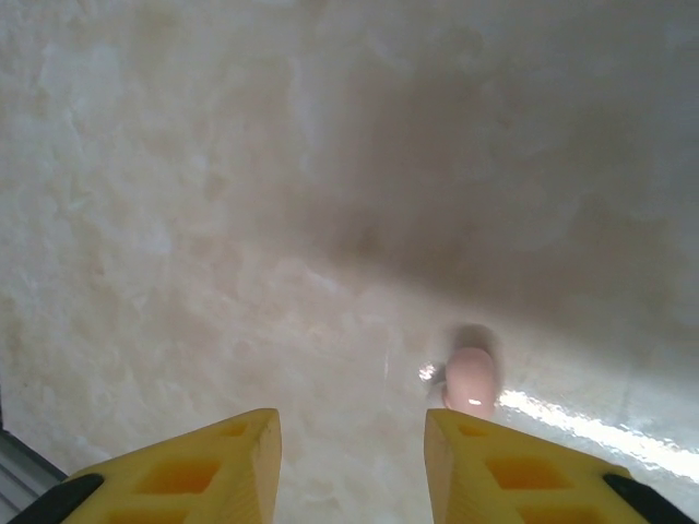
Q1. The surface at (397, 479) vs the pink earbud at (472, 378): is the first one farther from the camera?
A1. Yes

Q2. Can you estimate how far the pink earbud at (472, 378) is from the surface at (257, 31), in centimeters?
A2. About 14.1 centimeters apart.

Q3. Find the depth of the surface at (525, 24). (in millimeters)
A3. It's 113 millimeters away.

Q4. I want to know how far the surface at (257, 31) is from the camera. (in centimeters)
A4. It's 15.4 centimeters away.

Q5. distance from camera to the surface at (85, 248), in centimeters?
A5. 22.9 centimeters from the camera.

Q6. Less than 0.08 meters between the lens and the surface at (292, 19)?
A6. No

